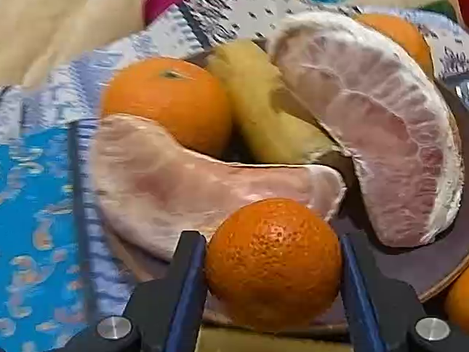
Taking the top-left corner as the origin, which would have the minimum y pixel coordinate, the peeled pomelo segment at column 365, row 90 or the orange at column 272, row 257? the peeled pomelo segment
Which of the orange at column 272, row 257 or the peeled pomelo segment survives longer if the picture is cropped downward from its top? the orange
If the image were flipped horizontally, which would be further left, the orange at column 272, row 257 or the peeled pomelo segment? the peeled pomelo segment
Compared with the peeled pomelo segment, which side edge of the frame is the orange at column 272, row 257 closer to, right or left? left
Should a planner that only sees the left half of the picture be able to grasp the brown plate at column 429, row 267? no
